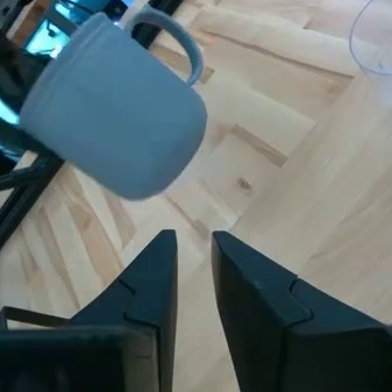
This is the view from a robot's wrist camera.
side-to-side offset of the blue-grey cup at <117, 107> from fingertips
Tell me briefly.
My estimate is 1.5 inches to the left.
What forward advance puts the fingertips level with the blue-grey cup at <117, 107>? Tell me briefly.
Approximately 4.3 inches.
Gripper frame: the blue-grey cup at <117, 107>'s up/down offset from the tool axis? Tell me briefly.
I'd say 0.8 inches up.
